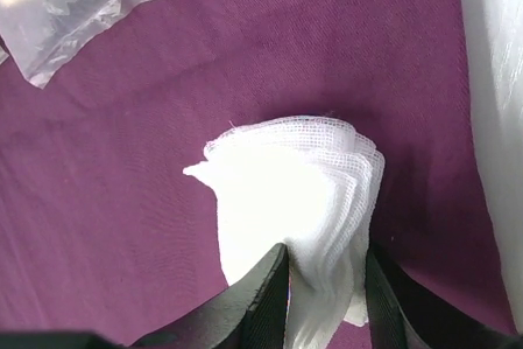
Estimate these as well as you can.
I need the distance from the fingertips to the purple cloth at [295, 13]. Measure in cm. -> 7.5cm.
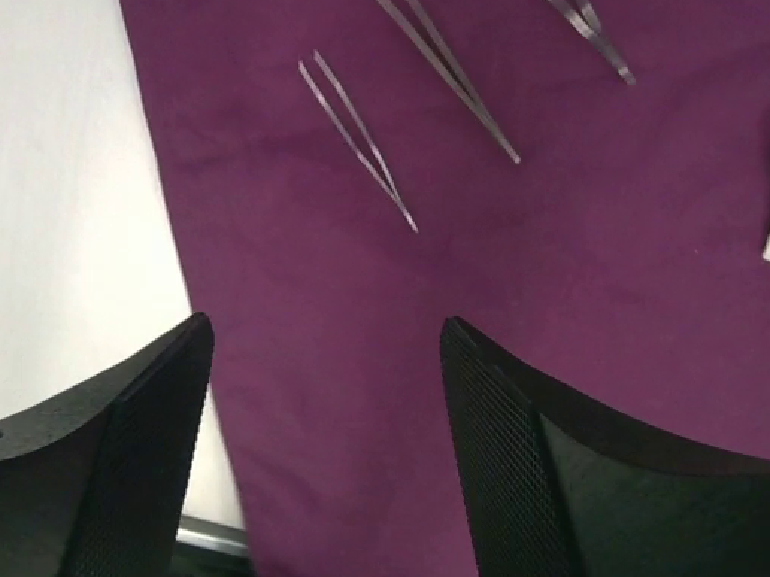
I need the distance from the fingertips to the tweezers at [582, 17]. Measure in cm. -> 21.4cm.
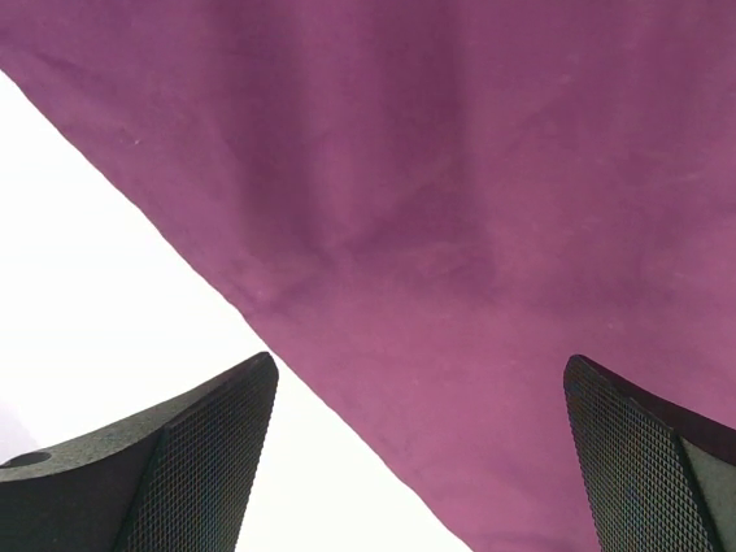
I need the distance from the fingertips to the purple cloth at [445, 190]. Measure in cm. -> 6.4cm.
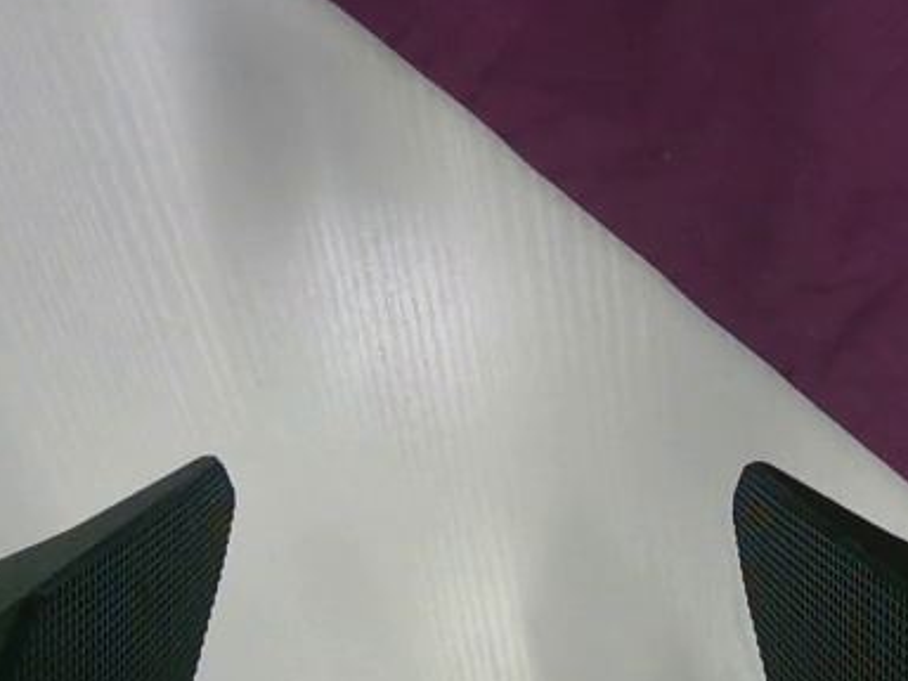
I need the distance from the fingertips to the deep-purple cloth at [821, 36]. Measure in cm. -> 14.4cm.
